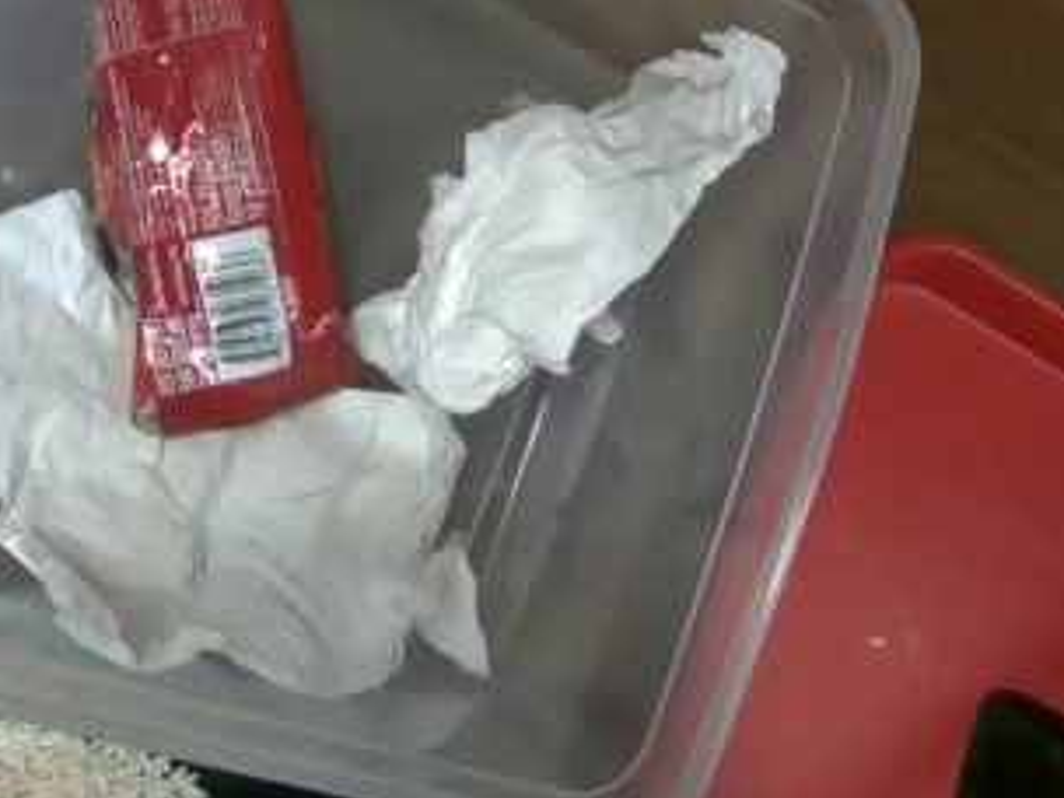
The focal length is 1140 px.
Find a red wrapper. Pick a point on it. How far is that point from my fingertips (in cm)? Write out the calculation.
Where the fingertips would meet: pixel (406, 749), depth ~ 9.5 cm
Red wrapper: pixel (201, 148), depth ~ 24.9 cm
Forward = object depth - fingertip depth = 24.9 - 9.5 = 15.4 cm
Right of the fingertips ~ -4.7 cm
Down from the fingertips ~ -7.7 cm
Straight-line distance = sqrt(forward**2 + right**2 + down**2) = sqrt(15.4**2 + (-4.7)**2 + (-7.7)**2) = 17.8 cm
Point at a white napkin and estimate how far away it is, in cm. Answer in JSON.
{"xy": [232, 540], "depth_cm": 26.0}
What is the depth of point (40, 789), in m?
0.268
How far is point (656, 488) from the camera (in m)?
0.270
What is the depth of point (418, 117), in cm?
30.4
